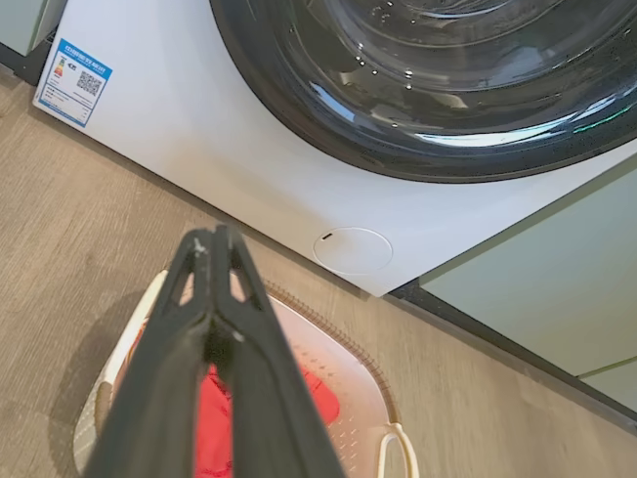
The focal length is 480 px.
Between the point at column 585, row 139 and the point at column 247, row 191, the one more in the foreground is the point at column 585, row 139.
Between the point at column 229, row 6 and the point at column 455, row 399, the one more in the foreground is the point at column 229, row 6.
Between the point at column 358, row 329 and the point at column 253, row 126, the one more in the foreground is the point at column 253, row 126.
